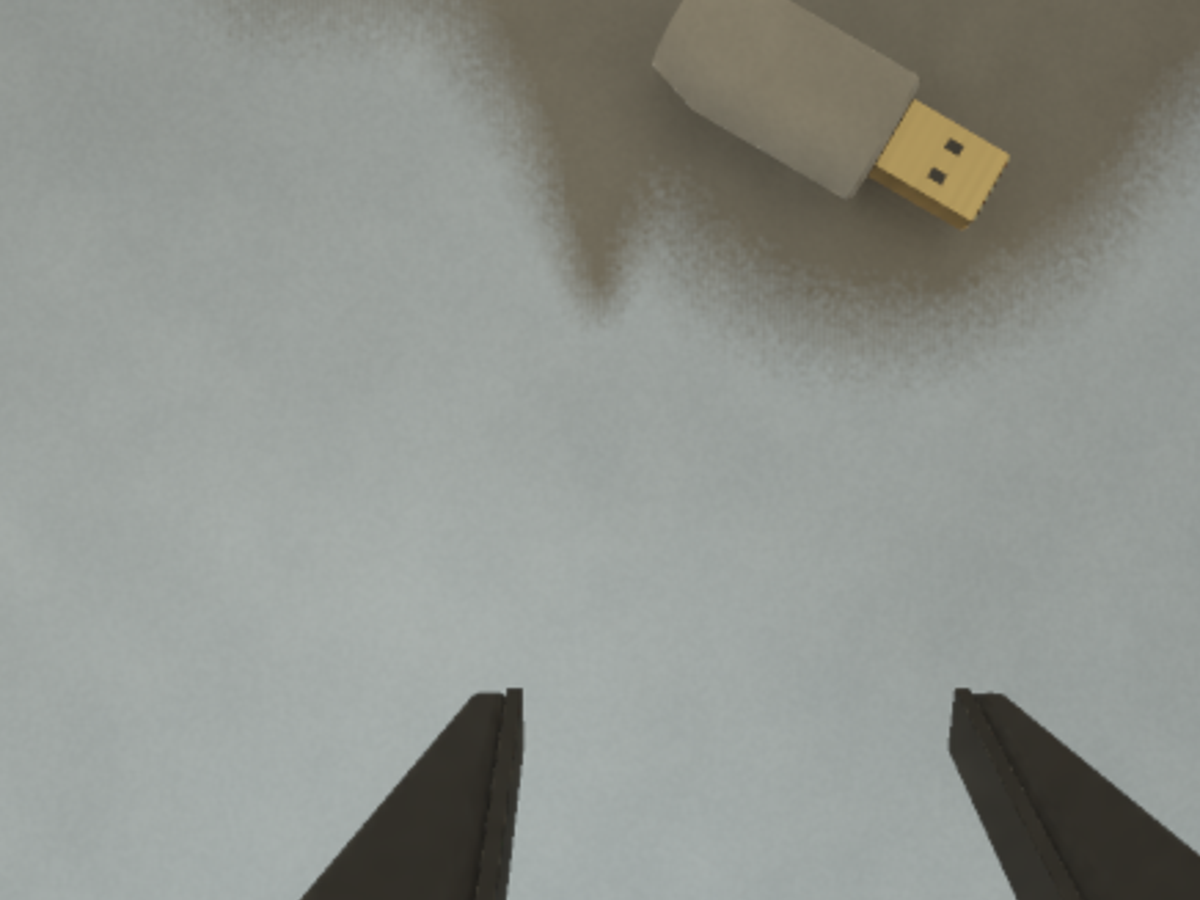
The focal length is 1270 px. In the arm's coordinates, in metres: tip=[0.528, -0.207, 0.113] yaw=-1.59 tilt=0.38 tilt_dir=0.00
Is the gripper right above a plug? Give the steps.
Plug: pixel (821, 100)
Where the gripper would land: (700, 652)
Gap right in the picture ~ 0.011 m
Gap up in the picture ~ 0.057 m
Picture right, in the arm's axes = (cos(yaw), sin(yaw)) = (cos(-1.59), sin(-1.59)) = (-0.019, -1.000)
Picture up, in the arm's axes = (-sin(yaw), cos(yaw)) = (1.000, -0.019)
Move = gap right * picture right + gap up * picture up = 0.011 * (-0.019, -1.000) + 0.057 * (1.000, -0.019) = (0.057, -0.012) m
New position = tip + move = (0.528, -0.207) + (0.057, -0.012) = (0.585, -0.219) m
Distance to move = sqrt(0.057**2 + (-0.012)**2) = 0.058 m
Lined up (within 0.02 m)? 0.058 >= 0.02, so no
